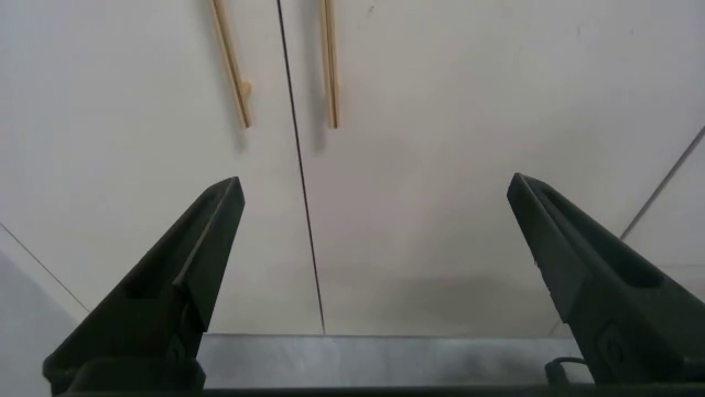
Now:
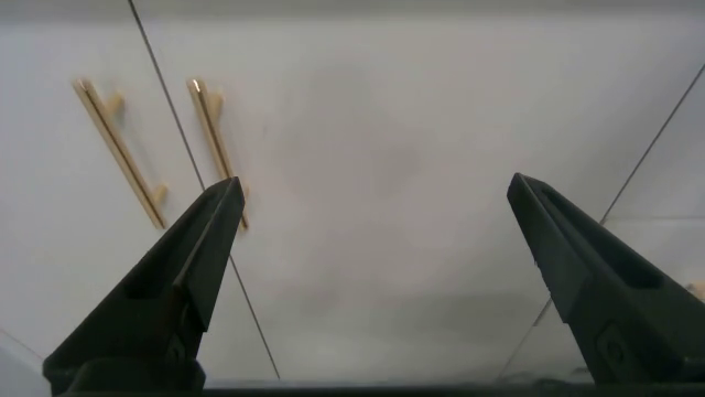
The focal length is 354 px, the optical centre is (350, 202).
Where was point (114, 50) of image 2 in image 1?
out of view
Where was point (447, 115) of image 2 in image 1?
[554, 65]
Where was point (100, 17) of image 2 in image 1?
out of view
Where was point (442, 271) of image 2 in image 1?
[513, 231]
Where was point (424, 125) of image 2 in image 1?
[532, 74]
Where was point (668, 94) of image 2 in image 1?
out of view
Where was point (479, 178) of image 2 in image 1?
[569, 130]
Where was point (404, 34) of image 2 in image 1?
out of view
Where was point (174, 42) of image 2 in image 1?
out of view
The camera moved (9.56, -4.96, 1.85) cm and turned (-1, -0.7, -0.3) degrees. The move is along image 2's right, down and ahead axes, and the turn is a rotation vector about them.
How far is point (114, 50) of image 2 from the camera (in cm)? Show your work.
Match in image 1: out of view, so can't triangulate
Depth ≈ 21.8 cm
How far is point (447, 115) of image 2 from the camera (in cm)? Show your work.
Match in image 1: (554, 65)
Lens distortion: small
With the camera's turn undone = (554, 65) rotated by (1, 0.7, 0.3) degrees = (562, 58)
Disparity in x = 562 − 447 = 115 px
Pixels from centre = 562 − 350 = 212 px
Depth = (focal length × move right − pixels from centre × move ahead) / disparity = (354 × 9.56 − 212 × 1.85) / 115 = (3384.24 − 392.2) / 115 = 2992.04 / 115 = 26.0 cm
